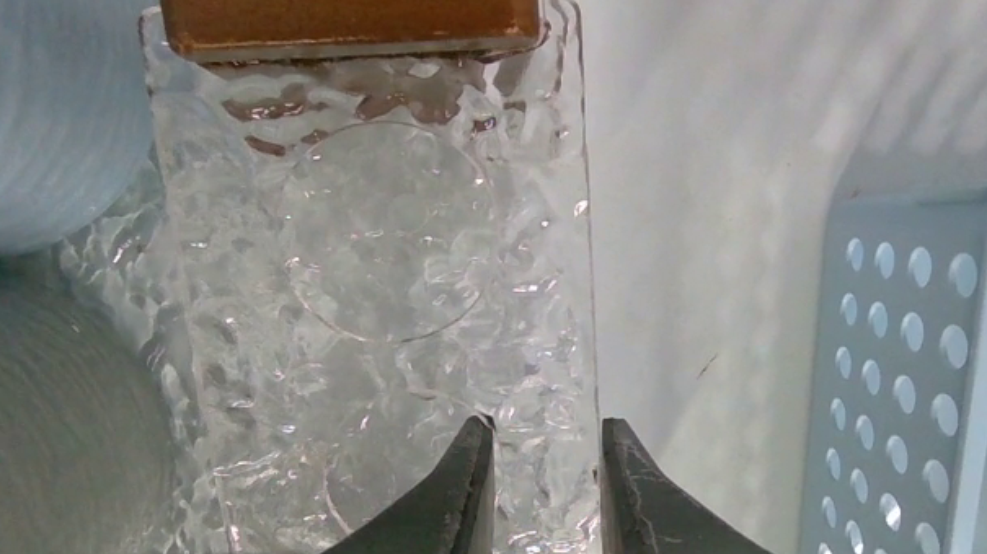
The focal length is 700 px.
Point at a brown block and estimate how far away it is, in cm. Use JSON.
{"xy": [258, 7], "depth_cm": 11.0}
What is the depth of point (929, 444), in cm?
15.4
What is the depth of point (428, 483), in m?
0.104
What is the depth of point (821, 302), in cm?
21.0
